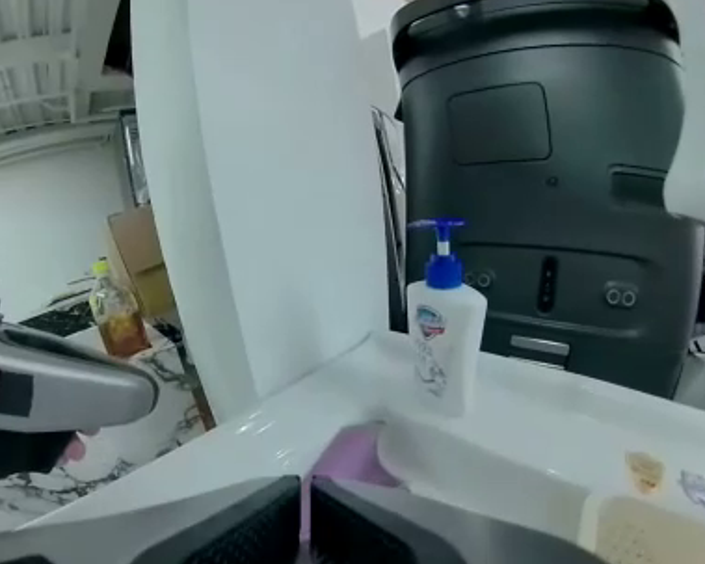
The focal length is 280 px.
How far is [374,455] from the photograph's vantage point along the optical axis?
236 mm

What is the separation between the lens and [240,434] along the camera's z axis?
0.670 ft

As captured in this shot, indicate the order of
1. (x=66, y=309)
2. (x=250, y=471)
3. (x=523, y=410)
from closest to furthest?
1. (x=250, y=471)
2. (x=523, y=410)
3. (x=66, y=309)

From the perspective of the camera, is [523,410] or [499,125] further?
[499,125]

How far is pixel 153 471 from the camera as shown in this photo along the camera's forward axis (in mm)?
149

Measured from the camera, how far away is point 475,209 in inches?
18.29

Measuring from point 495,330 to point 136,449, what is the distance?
66.2 cm

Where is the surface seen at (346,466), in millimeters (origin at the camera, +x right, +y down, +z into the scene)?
(-1, 157, 208)

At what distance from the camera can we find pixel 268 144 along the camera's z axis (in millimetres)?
250

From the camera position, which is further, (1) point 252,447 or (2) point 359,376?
(2) point 359,376

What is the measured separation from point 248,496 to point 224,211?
0.693 ft

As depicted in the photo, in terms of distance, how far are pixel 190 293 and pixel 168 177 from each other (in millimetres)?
139

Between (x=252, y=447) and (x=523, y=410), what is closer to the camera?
(x=252, y=447)

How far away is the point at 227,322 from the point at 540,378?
313 millimetres

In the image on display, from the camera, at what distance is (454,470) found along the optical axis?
0.21 meters

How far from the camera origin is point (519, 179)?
41.2cm

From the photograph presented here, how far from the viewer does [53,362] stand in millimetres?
74

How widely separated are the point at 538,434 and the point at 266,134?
0.35 meters

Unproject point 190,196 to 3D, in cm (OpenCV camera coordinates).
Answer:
(-15.0, -8.7, 24.2)

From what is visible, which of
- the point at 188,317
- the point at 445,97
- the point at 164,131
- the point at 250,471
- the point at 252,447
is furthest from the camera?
the point at 445,97

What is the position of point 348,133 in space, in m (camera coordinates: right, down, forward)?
(-0.001, -0.180, 0.333)

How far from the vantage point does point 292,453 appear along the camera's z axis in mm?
200

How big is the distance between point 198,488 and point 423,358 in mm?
217
